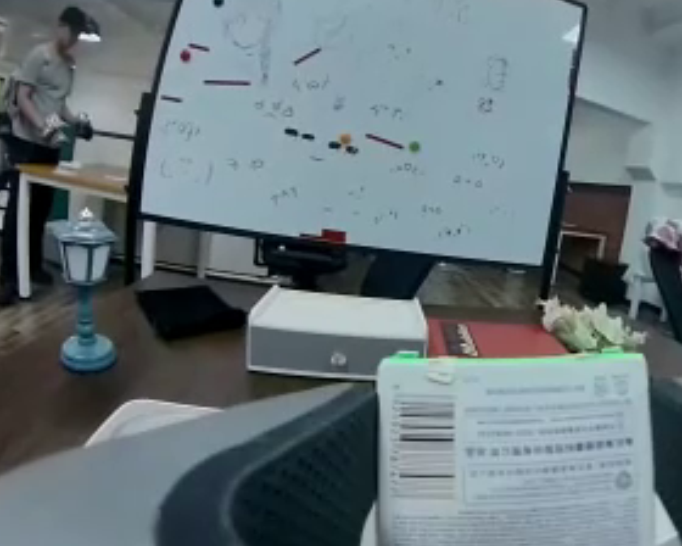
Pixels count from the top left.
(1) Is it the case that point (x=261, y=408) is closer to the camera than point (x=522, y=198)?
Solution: yep
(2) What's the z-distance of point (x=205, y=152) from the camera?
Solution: 1003 mm
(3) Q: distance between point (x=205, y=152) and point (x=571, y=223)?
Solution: 3948 mm
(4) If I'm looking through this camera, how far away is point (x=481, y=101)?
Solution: 905 mm
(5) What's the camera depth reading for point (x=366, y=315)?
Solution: 576 mm
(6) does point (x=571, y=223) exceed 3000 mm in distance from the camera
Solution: yep
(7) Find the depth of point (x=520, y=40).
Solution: 843 mm
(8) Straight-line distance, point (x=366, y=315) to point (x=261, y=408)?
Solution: 496 mm
